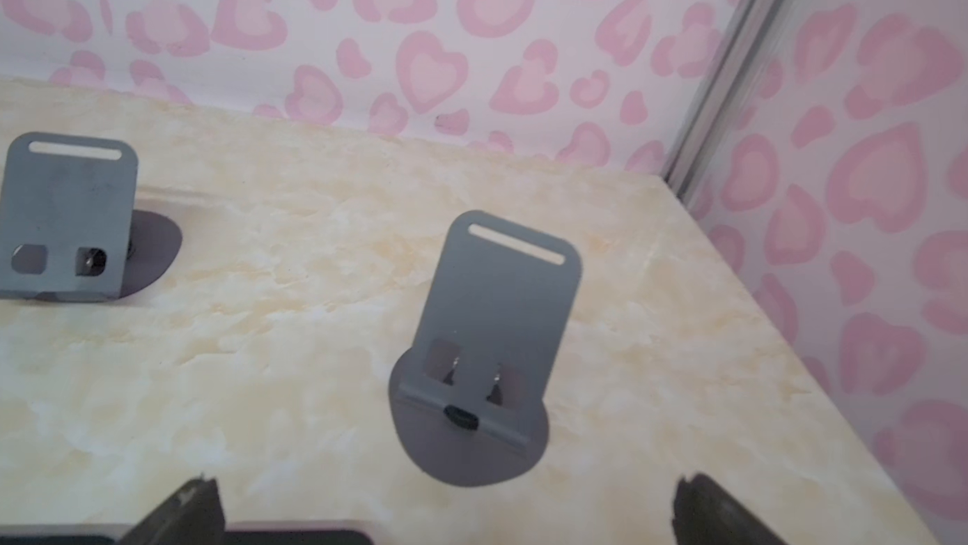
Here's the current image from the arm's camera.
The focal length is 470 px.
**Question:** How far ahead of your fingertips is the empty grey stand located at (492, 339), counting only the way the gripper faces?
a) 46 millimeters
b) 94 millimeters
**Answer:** b

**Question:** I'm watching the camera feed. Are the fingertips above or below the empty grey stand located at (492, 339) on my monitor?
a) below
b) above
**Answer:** a

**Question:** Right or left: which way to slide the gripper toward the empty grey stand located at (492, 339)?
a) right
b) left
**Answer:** a

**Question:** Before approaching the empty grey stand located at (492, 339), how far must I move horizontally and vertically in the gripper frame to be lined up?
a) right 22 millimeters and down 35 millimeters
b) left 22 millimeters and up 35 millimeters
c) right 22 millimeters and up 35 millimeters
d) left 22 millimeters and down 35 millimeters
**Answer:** a

